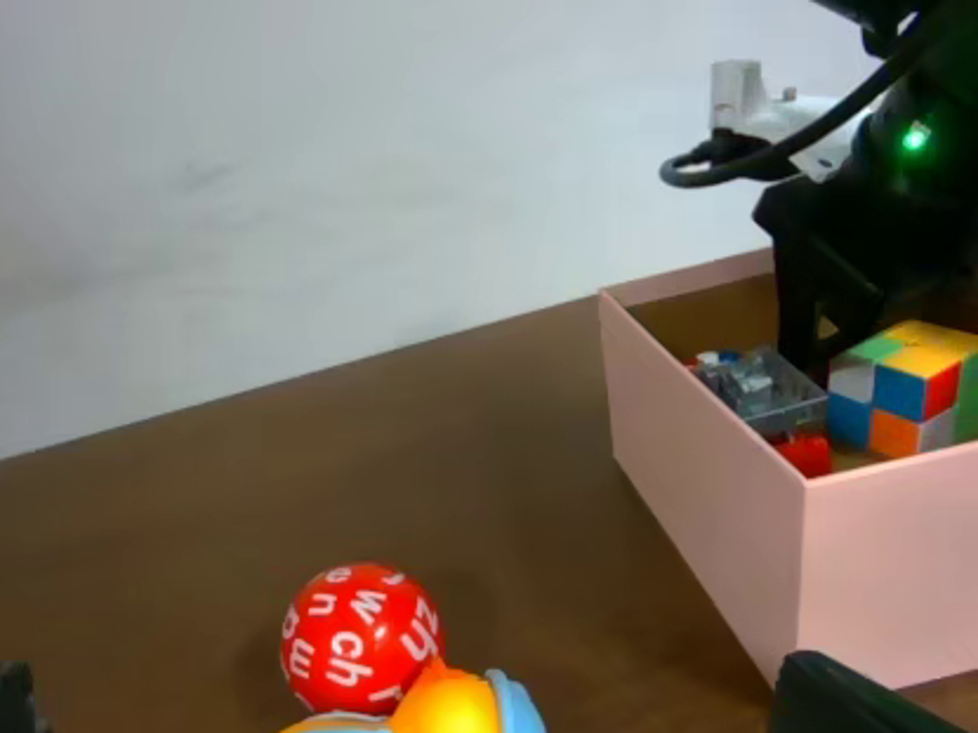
Tell me the gap between the fingertips and the multicoloured cube. (Unit: cm)
=> 32.8
How far is the ball displaced sideways from the gripper fingers? (Unit: cm) Count right as positive.
=> -2.0
What is the depth gap between the gripper fingertips and the ball, along the approach direction only? (Unit: cm)
=> 15.2
